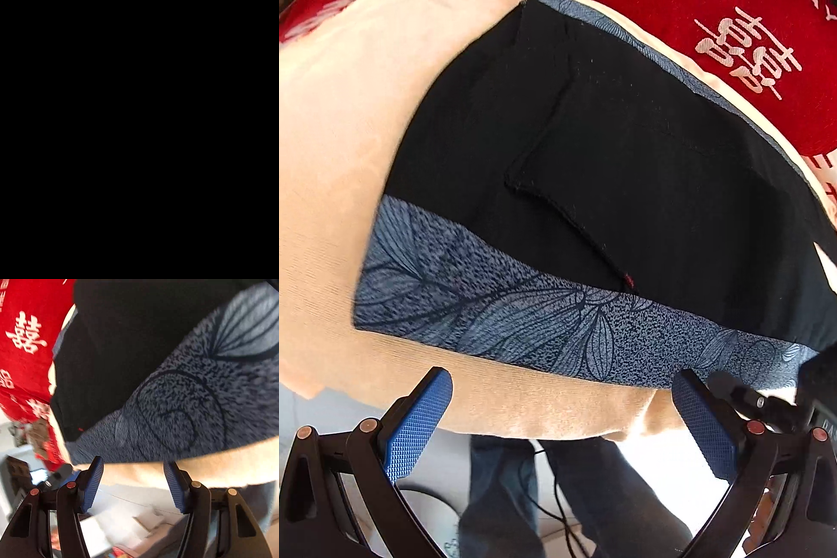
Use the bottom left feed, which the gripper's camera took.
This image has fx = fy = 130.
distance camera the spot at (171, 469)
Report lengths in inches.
3.6 inches
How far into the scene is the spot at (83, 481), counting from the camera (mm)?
82 millimeters
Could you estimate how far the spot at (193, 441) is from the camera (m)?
0.087 meters
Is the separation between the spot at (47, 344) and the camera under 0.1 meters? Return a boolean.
false
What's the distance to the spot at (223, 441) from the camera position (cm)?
7.3 centimeters
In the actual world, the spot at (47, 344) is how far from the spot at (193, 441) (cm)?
53.9 centimeters
